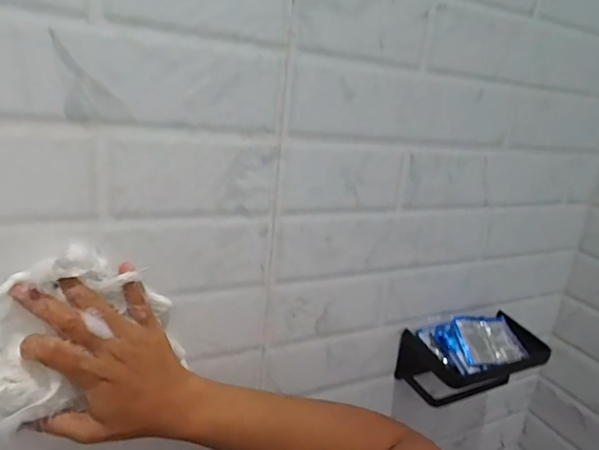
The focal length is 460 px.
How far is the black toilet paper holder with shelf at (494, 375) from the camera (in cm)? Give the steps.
Edges: (393, 375), (548, 346)
Physical span: about 20.1 cm
Span in pixels = sqrt((548 - 393)^2 + (375 - 346)^2) = 158 px
Distance = focal length * physical span / span in pixels = 460 * 20.1 / 158 = 58.5 cm
